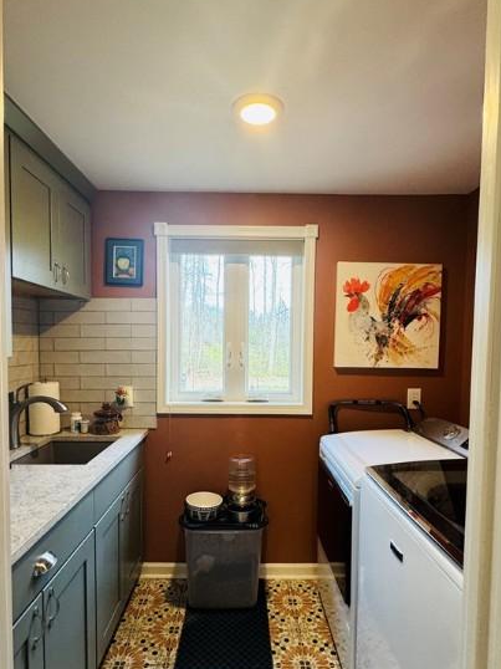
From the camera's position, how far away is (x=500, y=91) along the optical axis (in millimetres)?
559

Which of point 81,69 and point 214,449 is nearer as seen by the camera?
point 81,69

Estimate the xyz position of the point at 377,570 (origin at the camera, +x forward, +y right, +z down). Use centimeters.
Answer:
(118, 40, 75)

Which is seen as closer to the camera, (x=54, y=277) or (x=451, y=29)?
(x=451, y=29)

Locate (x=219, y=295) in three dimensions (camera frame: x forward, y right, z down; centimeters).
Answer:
(241, -19, -22)

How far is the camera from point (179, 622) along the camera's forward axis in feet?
6.24

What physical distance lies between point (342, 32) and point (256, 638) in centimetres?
240

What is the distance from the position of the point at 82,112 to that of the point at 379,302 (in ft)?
5.65

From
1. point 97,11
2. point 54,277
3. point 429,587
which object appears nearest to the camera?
point 429,587

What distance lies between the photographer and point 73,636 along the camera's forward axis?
1.27m

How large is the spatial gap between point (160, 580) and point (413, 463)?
1.73 meters

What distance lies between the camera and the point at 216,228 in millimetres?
2307

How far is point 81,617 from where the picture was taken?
1337 millimetres

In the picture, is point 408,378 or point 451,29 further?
point 408,378

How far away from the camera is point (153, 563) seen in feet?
7.41

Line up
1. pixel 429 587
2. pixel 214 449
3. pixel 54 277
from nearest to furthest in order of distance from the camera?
pixel 429 587
pixel 54 277
pixel 214 449

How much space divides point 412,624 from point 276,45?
1.60m

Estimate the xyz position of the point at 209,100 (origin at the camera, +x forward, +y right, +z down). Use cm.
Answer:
(145, -15, -82)

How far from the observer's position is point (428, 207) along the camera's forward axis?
92.5 inches

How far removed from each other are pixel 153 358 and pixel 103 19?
1566mm

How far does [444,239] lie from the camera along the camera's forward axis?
2.35 metres

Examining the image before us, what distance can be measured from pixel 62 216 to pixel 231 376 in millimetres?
1234

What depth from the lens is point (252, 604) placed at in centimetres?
199
